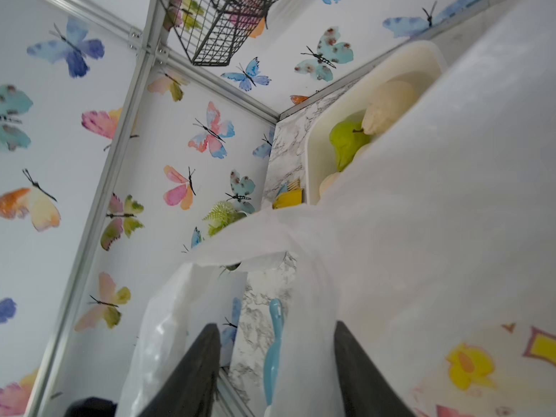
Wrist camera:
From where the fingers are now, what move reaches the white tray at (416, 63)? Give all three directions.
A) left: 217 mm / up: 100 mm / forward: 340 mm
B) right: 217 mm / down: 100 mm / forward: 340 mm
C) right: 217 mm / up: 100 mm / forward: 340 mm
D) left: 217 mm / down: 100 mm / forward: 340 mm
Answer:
C) right: 217 mm / up: 100 mm / forward: 340 mm
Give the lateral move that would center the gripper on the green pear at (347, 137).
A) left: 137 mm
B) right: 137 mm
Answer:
B) right: 137 mm
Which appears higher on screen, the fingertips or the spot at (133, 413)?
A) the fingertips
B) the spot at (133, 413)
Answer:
A) the fingertips
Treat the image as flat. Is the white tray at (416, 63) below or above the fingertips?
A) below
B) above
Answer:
B) above
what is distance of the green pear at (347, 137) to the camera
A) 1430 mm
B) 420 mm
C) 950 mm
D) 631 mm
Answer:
B) 420 mm
